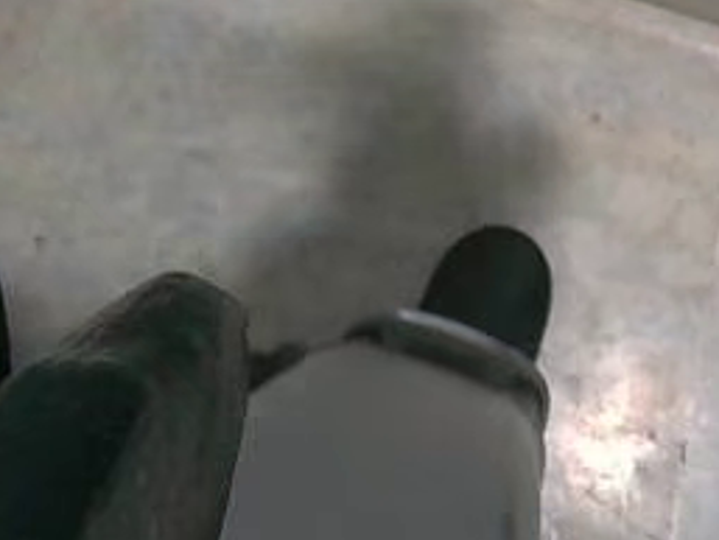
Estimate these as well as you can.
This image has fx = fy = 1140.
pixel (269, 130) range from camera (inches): 24.9
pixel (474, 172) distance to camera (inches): 24.3
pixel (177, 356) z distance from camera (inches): 3.3
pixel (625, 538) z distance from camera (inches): 23.8
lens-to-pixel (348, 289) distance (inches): 24.7
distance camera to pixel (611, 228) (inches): 23.9
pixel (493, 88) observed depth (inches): 24.2
